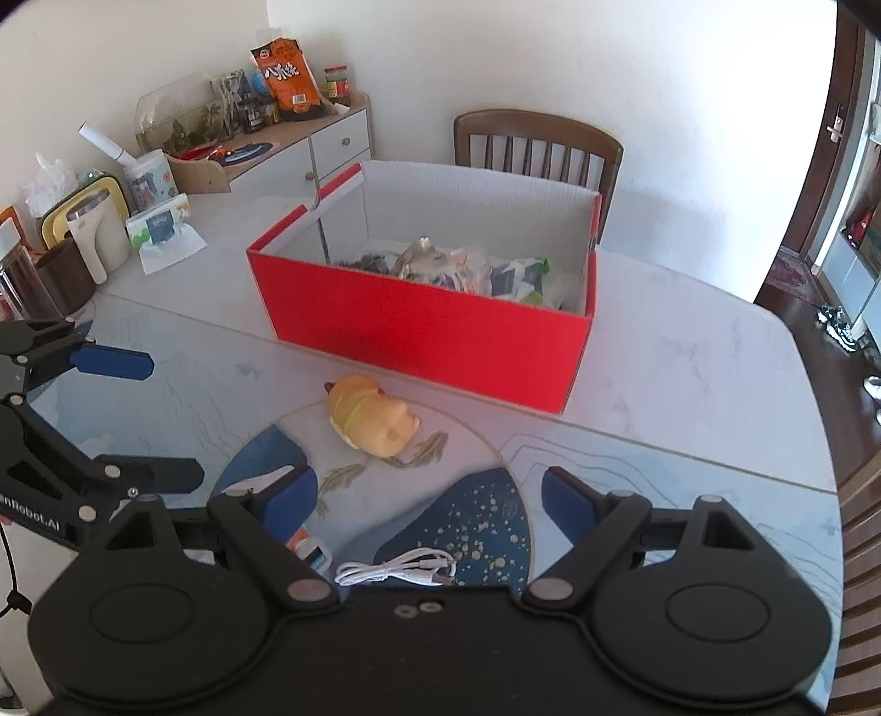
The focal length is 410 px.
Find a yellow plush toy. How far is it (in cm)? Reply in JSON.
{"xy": [378, 423], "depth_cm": 25.6}
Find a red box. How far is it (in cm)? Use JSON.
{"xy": [509, 351], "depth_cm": 26.8}
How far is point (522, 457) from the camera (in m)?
0.28
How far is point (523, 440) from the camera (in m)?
0.29
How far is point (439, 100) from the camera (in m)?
0.89
